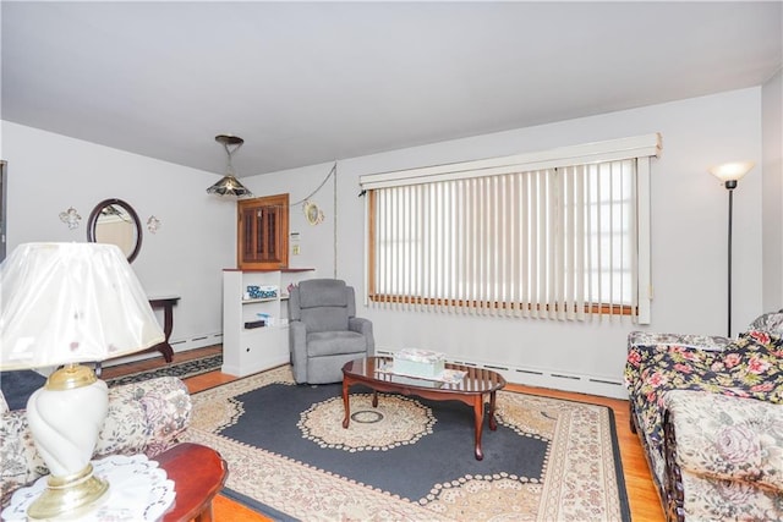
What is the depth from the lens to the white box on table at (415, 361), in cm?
255.1
